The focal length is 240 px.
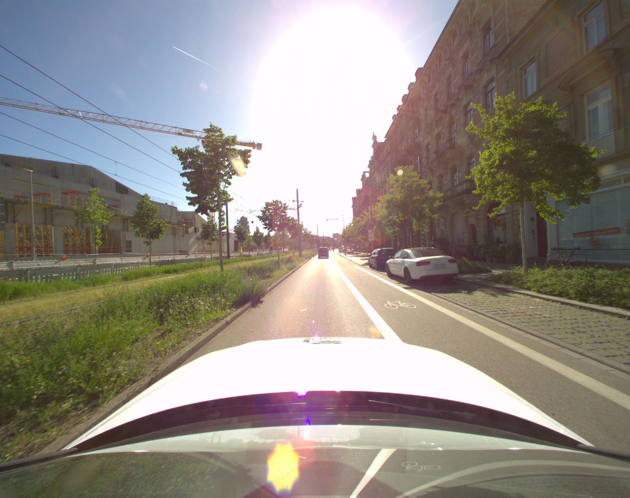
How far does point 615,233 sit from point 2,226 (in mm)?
32626

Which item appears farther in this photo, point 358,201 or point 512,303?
point 358,201

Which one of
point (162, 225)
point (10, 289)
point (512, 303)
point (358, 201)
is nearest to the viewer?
point (512, 303)

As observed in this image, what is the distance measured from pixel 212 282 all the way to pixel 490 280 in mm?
9439

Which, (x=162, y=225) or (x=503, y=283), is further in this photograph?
(x=162, y=225)

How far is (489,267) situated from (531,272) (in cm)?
534

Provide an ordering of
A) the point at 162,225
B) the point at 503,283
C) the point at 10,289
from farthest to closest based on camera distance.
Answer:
1. the point at 162,225
2. the point at 10,289
3. the point at 503,283

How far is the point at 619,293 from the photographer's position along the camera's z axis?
4.90 m

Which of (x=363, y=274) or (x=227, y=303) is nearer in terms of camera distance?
(x=227, y=303)

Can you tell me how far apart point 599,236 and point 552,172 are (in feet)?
21.5

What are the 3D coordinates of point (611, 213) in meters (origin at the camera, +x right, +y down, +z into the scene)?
(11.70, -1.35, 9.44)

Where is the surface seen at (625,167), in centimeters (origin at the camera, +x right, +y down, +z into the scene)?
(1122, -291, 864)

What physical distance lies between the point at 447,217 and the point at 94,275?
25.1 metres

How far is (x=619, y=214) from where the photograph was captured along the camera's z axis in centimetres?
917

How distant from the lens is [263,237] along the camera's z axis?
4760 centimetres

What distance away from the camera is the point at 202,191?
7171 mm

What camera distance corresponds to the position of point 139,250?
38.8m

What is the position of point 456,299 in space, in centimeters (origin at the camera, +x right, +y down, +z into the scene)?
(376, 142, 649)

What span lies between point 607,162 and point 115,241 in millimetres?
54901

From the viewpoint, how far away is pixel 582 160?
5935mm

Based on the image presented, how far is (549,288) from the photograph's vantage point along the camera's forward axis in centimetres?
617

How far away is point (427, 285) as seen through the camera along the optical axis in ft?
28.4

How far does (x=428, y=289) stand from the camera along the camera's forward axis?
8.16m
